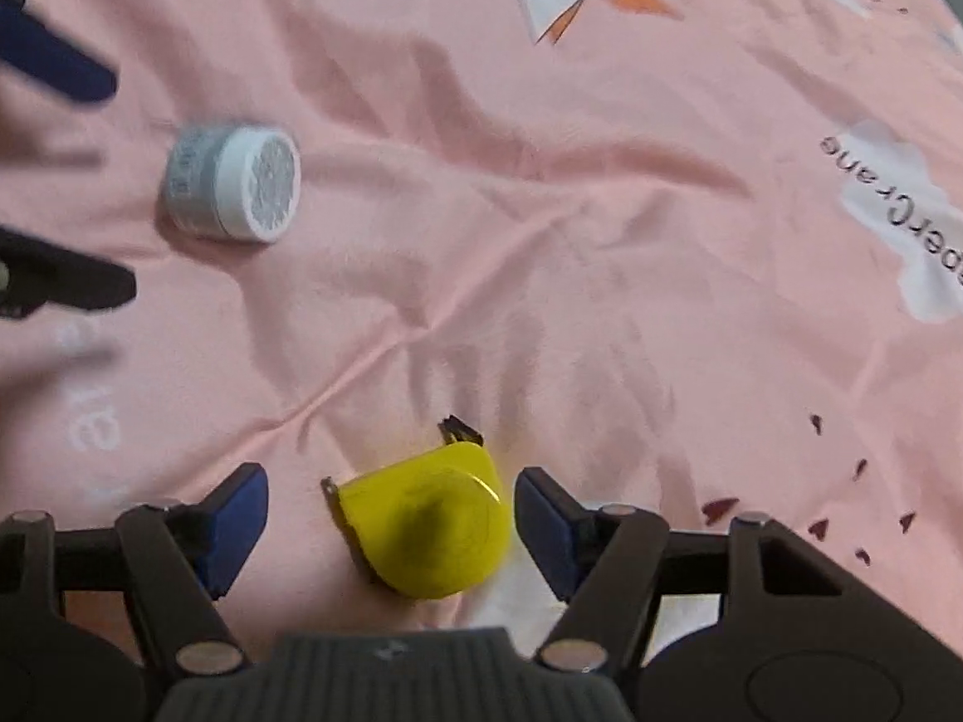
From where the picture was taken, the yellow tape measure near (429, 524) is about 19.3 centimetres away.
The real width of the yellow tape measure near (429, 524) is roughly 5.2 centimetres.
